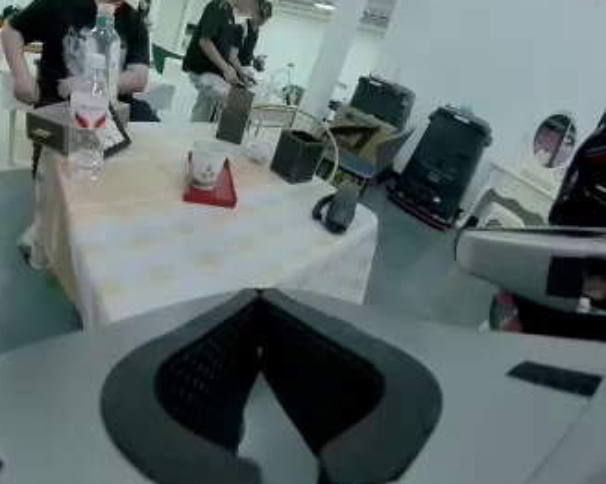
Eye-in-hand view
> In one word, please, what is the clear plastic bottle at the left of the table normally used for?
Drinking
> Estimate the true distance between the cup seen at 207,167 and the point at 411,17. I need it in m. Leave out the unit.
3.52
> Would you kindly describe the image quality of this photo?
The photo is bright but rather soft and blurry, with little fine detail.
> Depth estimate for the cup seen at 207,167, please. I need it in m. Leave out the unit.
0.48
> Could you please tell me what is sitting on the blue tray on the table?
The tray is red; a cup.
